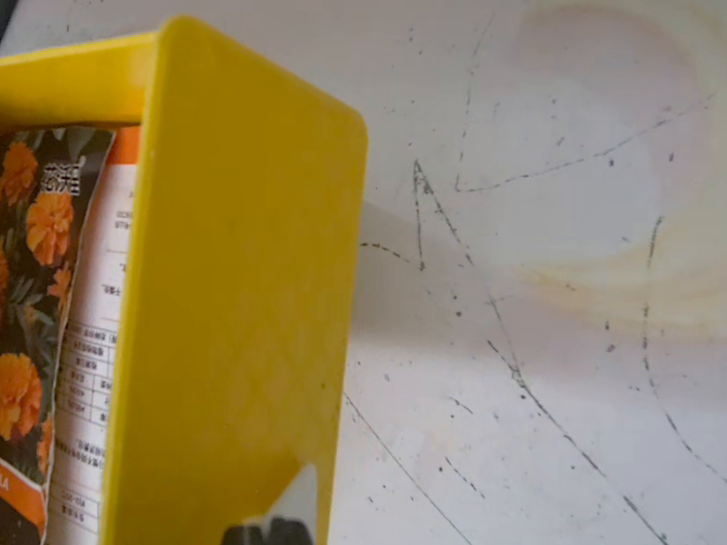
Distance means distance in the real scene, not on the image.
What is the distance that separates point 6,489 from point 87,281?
2.58 inches

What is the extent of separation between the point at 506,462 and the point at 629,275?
0.089 metres

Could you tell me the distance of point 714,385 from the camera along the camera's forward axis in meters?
0.244

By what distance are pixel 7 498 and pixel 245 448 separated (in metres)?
0.106

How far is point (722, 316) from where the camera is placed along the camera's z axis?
243mm

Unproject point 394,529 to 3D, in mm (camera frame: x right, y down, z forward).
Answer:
(12, 113, 301)

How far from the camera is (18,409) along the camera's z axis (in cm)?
17.2

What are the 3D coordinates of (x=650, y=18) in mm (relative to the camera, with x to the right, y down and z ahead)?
(112, -97, 255)

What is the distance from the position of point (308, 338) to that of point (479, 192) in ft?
0.578

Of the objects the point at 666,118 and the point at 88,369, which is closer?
the point at 88,369

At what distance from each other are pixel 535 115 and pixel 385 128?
73mm

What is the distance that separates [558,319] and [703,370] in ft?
0.166

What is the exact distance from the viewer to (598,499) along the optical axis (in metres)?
0.262

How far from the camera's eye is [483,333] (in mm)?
284

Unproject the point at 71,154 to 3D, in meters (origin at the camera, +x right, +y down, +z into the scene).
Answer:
(-0.090, -0.034, 0.167)

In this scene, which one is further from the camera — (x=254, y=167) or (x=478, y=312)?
(x=478, y=312)

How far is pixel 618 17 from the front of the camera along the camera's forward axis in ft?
0.856

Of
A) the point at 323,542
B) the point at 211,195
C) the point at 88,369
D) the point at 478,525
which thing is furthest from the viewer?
the point at 478,525

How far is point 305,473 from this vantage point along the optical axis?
129 mm

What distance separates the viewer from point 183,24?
9.2 centimetres

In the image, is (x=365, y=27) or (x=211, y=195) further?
(x=365, y=27)

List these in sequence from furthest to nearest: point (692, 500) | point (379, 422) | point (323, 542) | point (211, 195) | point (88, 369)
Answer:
point (379, 422)
point (692, 500)
point (88, 369)
point (323, 542)
point (211, 195)

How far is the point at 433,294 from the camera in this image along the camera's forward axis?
295mm
